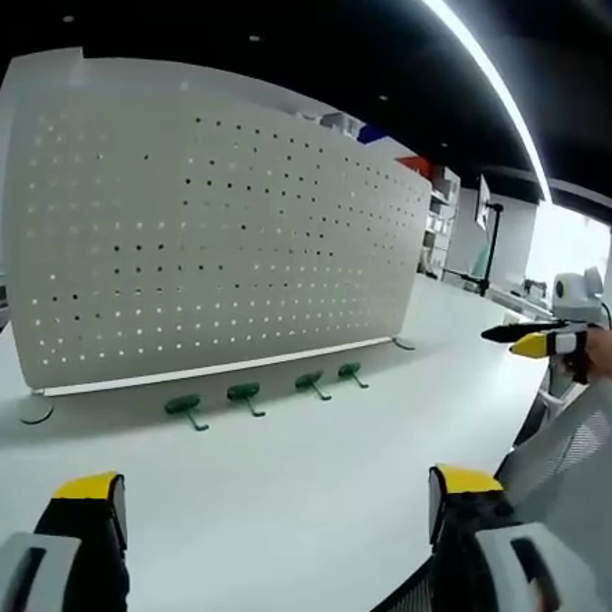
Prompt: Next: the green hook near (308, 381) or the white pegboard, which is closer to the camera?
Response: white pegboard

